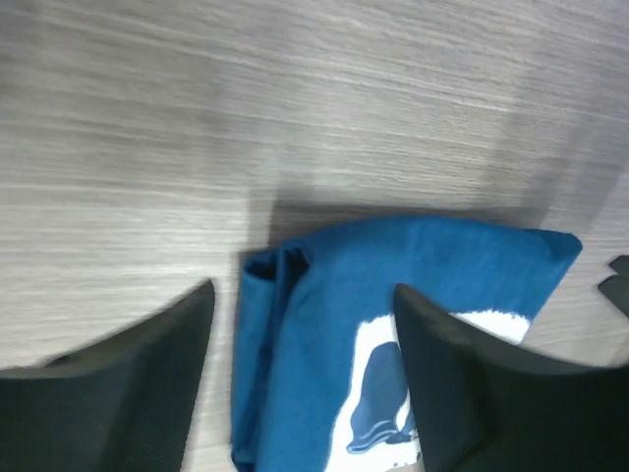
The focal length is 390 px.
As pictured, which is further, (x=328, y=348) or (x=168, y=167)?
(x=328, y=348)

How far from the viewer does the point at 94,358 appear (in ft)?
0.237

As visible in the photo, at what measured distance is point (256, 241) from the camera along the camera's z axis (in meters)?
0.219

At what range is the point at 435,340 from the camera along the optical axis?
0.088 m

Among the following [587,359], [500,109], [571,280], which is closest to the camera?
[500,109]

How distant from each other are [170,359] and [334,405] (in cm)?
18.0

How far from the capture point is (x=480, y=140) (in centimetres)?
24.5

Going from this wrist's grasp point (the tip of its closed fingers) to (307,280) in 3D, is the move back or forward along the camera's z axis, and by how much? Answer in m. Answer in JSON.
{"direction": "forward", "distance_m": 0.049}

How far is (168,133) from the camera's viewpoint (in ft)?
0.585

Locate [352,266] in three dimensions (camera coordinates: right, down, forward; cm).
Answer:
(2.0, 1.5, 20.8)

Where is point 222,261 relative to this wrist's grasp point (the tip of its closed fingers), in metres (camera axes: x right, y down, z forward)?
(-0.049, -0.005, 0.068)

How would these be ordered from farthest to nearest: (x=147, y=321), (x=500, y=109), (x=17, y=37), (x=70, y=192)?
(x=500, y=109) > (x=70, y=192) > (x=17, y=37) > (x=147, y=321)

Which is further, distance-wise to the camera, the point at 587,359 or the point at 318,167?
the point at 587,359

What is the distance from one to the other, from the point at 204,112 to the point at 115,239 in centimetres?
7.7

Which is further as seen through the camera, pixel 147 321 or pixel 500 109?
pixel 500 109

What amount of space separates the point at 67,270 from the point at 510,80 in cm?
27.1

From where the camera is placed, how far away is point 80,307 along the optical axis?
7.86 inches

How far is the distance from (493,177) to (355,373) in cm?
16.1

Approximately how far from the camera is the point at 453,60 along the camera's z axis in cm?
21.4

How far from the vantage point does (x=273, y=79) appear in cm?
18.4

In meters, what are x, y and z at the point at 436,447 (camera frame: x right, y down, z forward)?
(0.028, 0.048, 0.088)

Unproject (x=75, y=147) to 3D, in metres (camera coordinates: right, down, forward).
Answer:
(-0.105, -0.039, 0.167)

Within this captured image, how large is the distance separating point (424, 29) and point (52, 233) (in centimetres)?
21.0

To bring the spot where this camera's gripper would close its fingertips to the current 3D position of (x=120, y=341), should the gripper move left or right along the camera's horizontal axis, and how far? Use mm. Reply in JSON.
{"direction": "left", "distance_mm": 40}

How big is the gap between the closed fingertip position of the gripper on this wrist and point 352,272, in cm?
6.5

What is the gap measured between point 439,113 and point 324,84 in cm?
7.5

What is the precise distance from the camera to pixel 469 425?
0.071m
